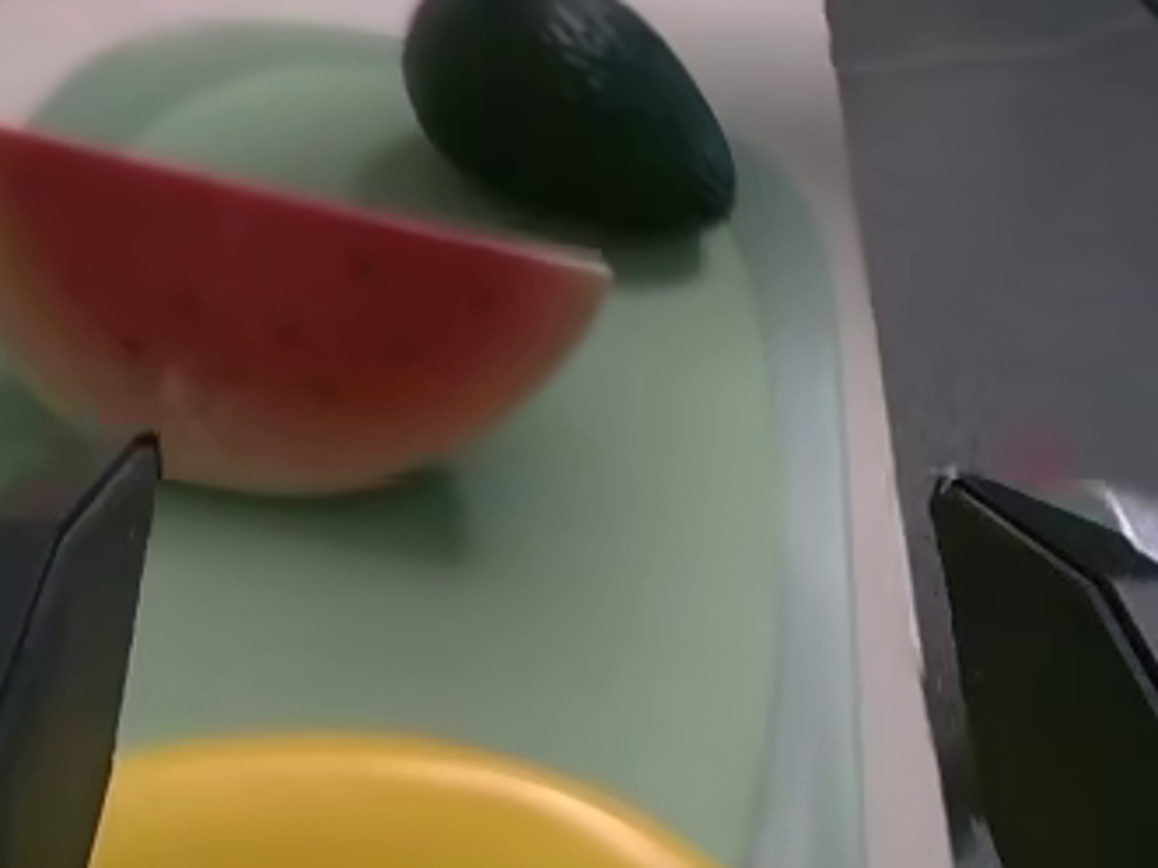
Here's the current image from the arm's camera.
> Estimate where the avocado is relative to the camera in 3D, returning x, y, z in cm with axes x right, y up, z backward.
(2.9, 8.1, -33.8)
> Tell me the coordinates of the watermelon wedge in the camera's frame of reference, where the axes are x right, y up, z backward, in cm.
(-2.4, 1.6, -25.5)
